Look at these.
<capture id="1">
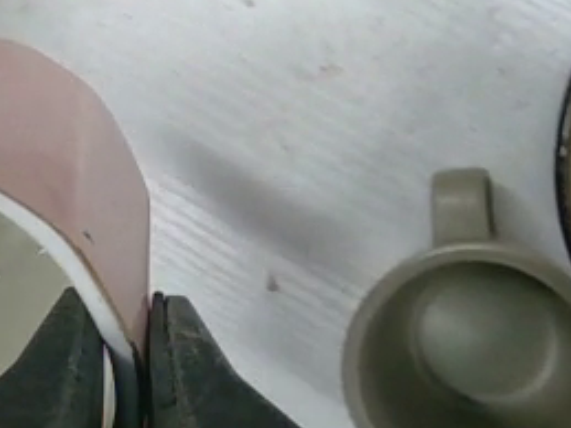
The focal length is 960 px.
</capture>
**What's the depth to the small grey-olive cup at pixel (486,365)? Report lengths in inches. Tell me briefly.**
Estimated at 11.7 in.

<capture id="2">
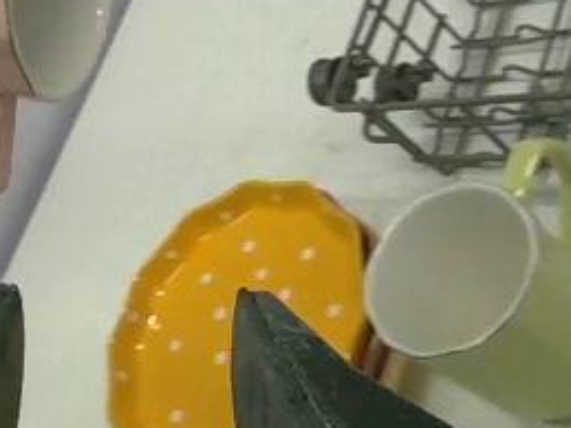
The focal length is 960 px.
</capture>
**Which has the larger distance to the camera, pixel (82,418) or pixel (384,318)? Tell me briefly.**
My answer is pixel (82,418).

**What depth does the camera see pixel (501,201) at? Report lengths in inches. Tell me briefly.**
Somewhere near 16.8 in.

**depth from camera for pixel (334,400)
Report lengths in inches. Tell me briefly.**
Pixel (334,400) sits about 3.9 in away.

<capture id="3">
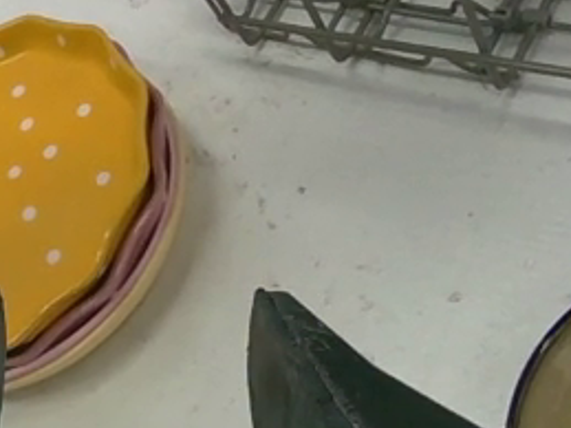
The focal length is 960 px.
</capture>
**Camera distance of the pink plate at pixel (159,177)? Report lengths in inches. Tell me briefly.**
17.4 in.

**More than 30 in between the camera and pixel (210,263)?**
No

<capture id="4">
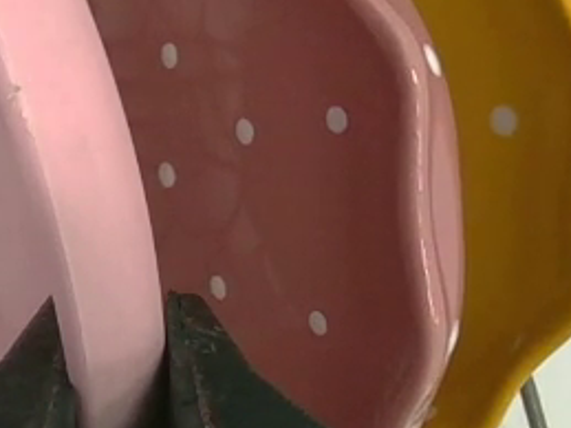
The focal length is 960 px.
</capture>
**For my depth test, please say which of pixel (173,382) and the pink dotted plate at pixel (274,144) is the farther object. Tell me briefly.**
The pink dotted plate at pixel (274,144) is further.

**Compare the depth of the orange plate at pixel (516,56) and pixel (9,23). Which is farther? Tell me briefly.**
The orange plate at pixel (516,56), it's more distant.

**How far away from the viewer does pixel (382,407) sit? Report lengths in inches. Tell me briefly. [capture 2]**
It's roughly 3.9 in from the lens.

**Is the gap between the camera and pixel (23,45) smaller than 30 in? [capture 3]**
Yes

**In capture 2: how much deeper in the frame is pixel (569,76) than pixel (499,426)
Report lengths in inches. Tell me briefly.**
Around 3.0 in, I think.

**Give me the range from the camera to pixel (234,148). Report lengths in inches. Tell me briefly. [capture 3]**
Estimated at 19.5 in.

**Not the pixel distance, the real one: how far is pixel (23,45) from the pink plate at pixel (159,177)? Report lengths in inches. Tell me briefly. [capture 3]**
Around 5.1 in, point to point.

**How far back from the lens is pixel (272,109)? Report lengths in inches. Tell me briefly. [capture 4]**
The depth is 8.1 in.

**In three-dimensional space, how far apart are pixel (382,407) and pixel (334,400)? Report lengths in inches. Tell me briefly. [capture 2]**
Just about 0.2 in.

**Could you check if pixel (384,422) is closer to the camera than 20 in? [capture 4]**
Yes

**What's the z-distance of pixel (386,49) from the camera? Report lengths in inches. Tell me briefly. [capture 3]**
Around 19.0 in.

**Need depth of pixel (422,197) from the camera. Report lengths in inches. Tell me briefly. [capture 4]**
Estimated at 7.0 in.

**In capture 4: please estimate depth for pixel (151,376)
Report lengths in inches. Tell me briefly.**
4.4 in from the camera.

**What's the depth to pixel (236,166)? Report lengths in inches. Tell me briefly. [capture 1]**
I'd estimate 12.3 in.

